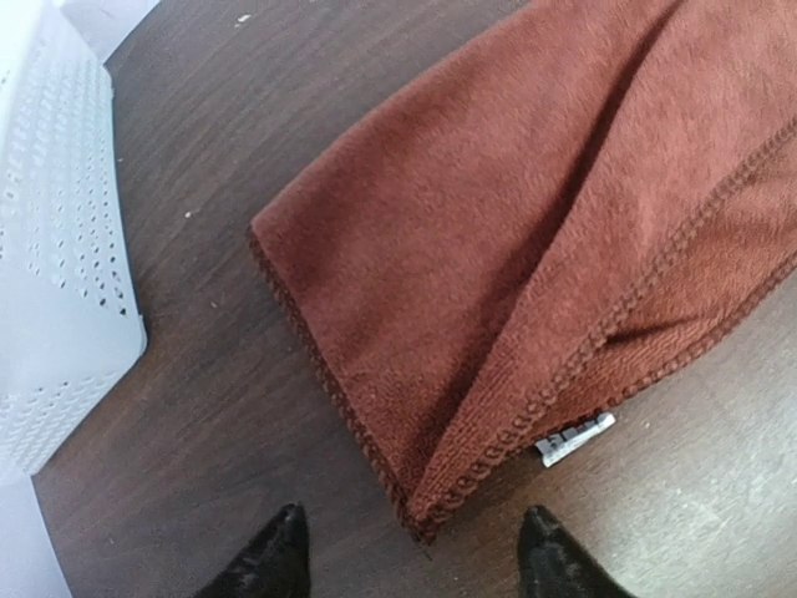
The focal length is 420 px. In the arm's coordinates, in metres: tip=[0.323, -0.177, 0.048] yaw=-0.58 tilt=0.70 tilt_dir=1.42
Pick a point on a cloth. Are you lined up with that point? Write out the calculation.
Cloth: at (563, 212)
Spot straight below the gripper: (437, 509)
Offset right in the image ≈ 0.039 m
Offset up in the image ≈ 0.088 m
Image right, in the arm's axes = (cos(yaw), sin(yaw)) = (cos(-0.58), sin(-0.58)) = (0.836, -0.548)
Image up, in the arm's axes = (-sin(yaw), cos(yaw)) = (0.548, 0.836)
Move = offset right * image right + offset up * image up = 0.039 * (0.836, -0.548) + 0.088 * (0.548, 0.836) = (0.081, 0.052) m
New position = tip + move = (0.323, -0.177) + (0.081, 0.052) = (0.404, -0.125) m
Distance to move = sqrt(0.081^2 + 0.052^2) = 0.096 m
Lined up (within 0.02 m)? 0.096 >= 0.02, so no
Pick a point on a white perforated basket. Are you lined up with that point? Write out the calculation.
White perforated basket: at (72, 335)
Spot straight below the gripper: (437, 509)
Offset right in the image ≈ -0.137 m
Offset up in the image ≈ 0.049 m
Image right, in the arm's axes = (cos(yaw), sin(yaw)) = (cos(-0.58), sin(-0.58)) = (0.836, -0.548)
Image up, in the arm's axes = (-sin(yaw), cos(yaw)) = (0.548, 0.836)
Move = offset right * image right + offset up * image up = -0.137 * (0.836, -0.548) + 0.049 * (0.548, 0.836) = (-0.088, 0.116) m
New position = tip + move = (0.323, -0.177) + (-0.088, 0.116) = (0.235, -0.061) m
Distance to move = sqrt((-0.088)^2 + 0.116^2) = 0.146 m
Lined up (within 0.02 m)? 0.146 >= 0.02, so no
